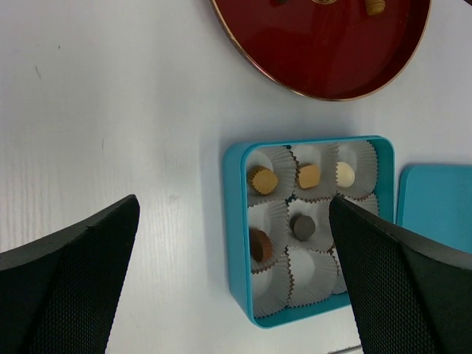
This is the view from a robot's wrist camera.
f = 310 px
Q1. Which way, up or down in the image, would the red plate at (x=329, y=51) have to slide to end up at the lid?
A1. down

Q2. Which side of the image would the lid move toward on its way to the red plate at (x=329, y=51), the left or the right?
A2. left

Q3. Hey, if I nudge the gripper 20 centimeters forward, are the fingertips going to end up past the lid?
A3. yes

